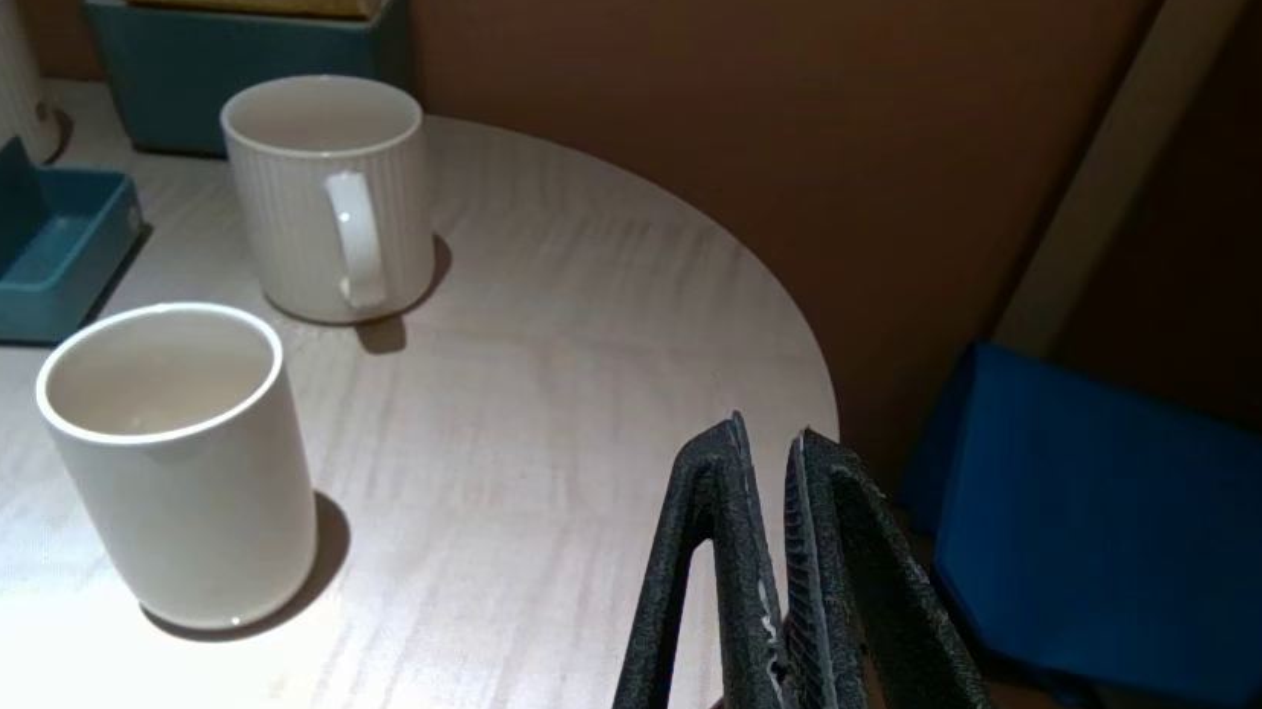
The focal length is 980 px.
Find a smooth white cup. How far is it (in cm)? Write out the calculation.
Pixel: (159, 389)
Edges: (131, 312), (267, 613)
Size in the image = √((267 − 131)² + (613 − 312)²) = 330 px
Physical size ≈ 11.5 cm
Depth = focal length × physical size ÷ size in the image = 980 × 11.5 ÷ 330 = 34.2 cm
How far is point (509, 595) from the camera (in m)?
0.39
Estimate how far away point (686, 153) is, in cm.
76.0
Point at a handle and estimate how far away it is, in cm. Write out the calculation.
Pixel: (363, 282)
Edges: (346, 172), (367, 309)
Size in the image = √((367 − 346)² + (309 − 172)²) = 139 px
Physical size ≈ 6.4 cm
Depth = focal length × physical size ÷ size in the image = 980 × 6.4 ÷ 139 = 45.1 cm
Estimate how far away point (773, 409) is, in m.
0.50
